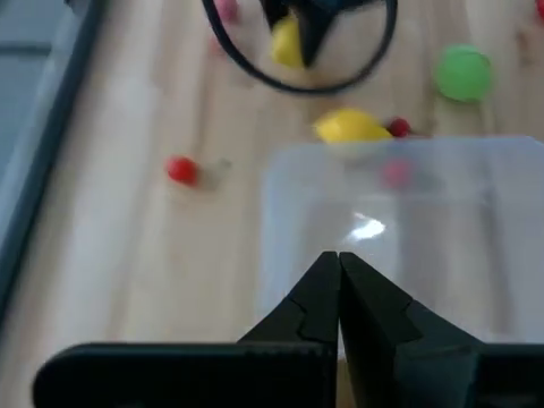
measured depth of the point at (370, 84)	35.5 centimetres
sensor-to-point at (49, 91) distance	38.9 centimetres
sensor-to-point at (228, 119) distance	36.3 centimetres
the point at (370, 84) / the point at (228, 119) distance	14.3 centimetres
